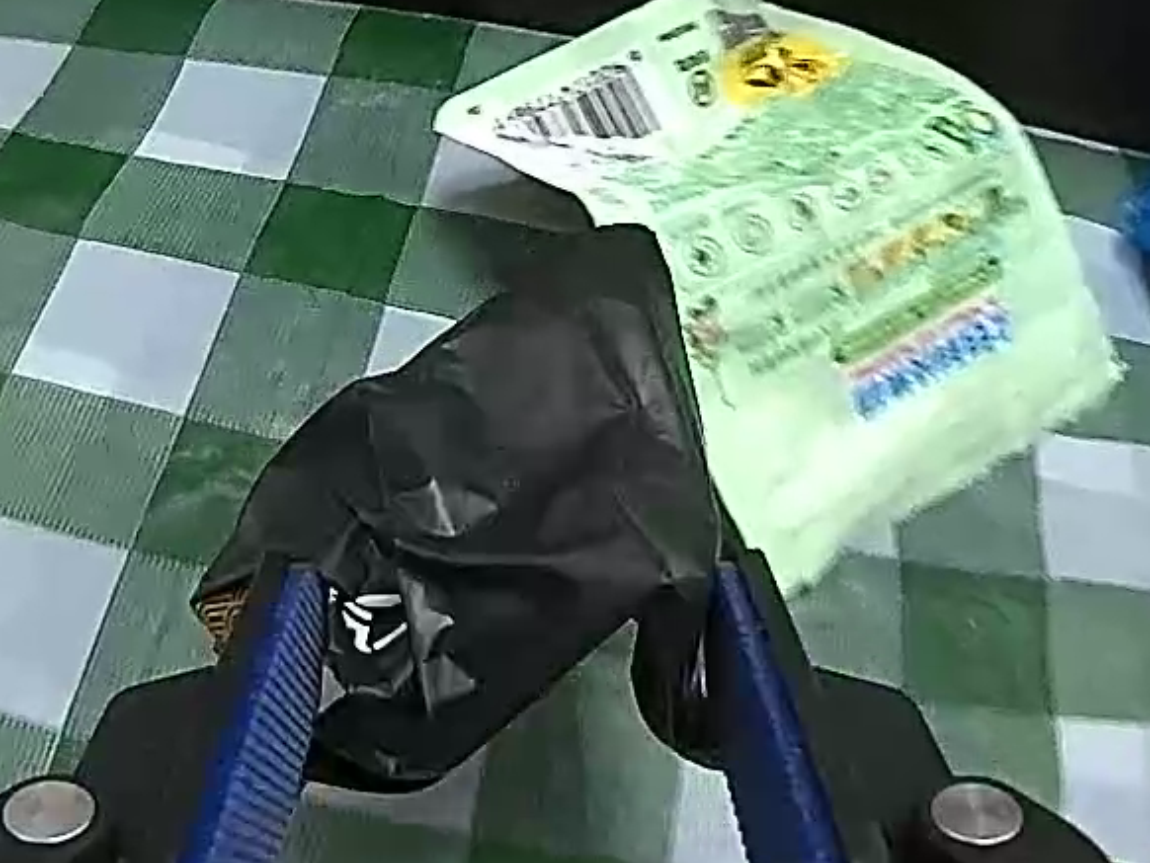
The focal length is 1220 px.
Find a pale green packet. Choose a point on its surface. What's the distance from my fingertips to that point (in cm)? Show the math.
Where the fingertips would meet: at (517, 595), depth ≈ 13.1 cm
Pale green packet: at (864, 234), depth ≈ 19.8 cm
Forward = object depth - fingertip depth = 19.8 - 13.1 = 6.7 cm
Right of the fingertips ≈ 5.8 cm
Down from the fingertips ≈ -4.2 cm
Total distance = √(forward² + right² + down²) = √(6.7² + 5.8² + (-4.2)²) = 9.8 cm
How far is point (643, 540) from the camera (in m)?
0.120
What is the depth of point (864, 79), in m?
0.231
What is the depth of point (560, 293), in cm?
14.3
